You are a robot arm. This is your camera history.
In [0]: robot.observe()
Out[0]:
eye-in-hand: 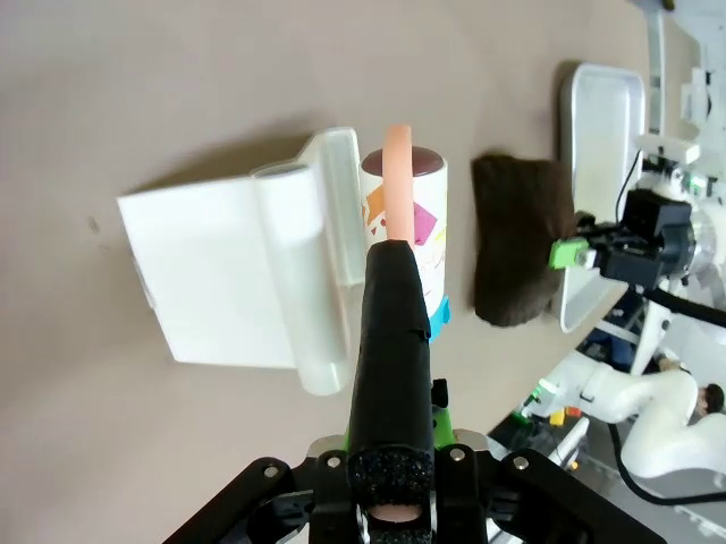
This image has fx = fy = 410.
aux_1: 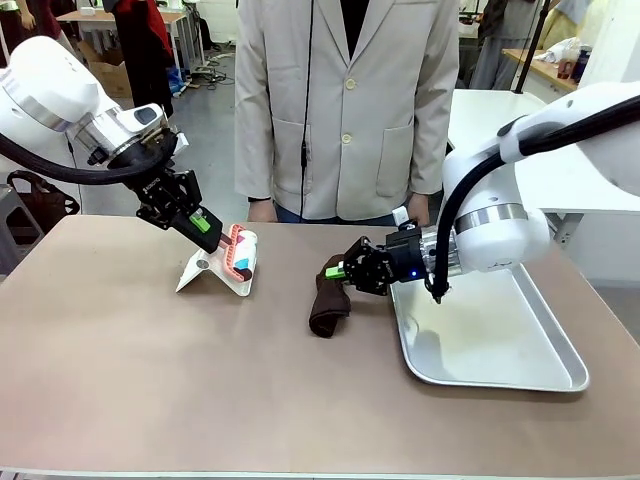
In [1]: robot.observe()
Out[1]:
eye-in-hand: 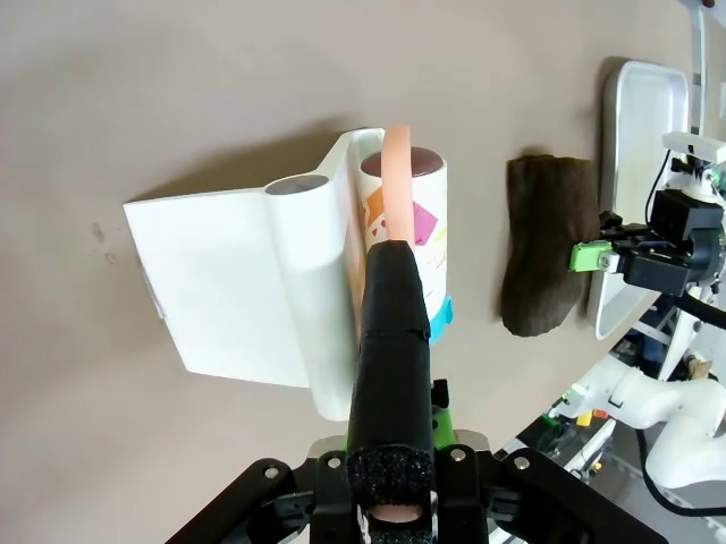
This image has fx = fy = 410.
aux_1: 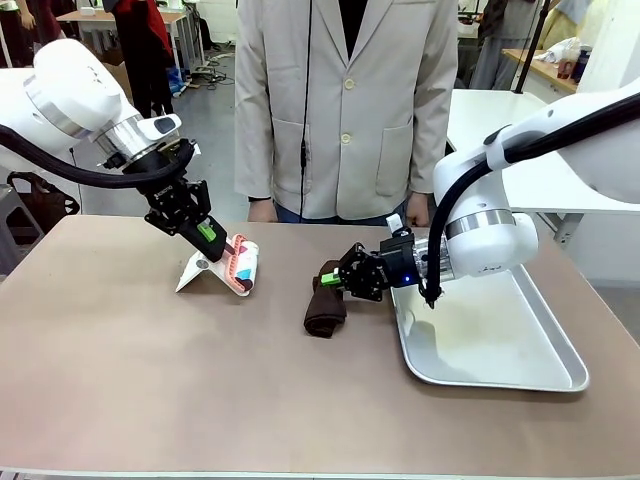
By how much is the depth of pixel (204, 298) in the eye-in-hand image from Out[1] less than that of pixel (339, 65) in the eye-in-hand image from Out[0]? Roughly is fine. 5 centimeters.
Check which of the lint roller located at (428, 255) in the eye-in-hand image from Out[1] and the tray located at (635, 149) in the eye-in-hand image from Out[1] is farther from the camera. The tray.
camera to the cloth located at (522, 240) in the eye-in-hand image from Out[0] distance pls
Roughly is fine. About 35 centimeters.
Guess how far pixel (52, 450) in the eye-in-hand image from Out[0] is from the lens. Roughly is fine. About 19 centimeters.
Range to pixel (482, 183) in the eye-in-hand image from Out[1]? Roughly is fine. About 30 centimeters.
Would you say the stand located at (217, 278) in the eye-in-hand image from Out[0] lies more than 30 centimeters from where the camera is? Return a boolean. False
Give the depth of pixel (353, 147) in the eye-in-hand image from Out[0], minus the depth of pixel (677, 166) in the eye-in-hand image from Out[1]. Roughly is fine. -7 centimeters.
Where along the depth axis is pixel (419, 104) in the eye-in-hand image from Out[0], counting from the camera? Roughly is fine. About 29 centimeters.
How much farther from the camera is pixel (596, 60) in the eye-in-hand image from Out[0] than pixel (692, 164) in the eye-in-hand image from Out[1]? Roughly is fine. 14 centimeters.
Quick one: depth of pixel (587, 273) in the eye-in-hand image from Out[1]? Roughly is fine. About 46 centimeters.
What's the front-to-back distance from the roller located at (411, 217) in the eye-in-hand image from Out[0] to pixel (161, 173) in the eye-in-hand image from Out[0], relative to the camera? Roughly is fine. About 3 centimeters.
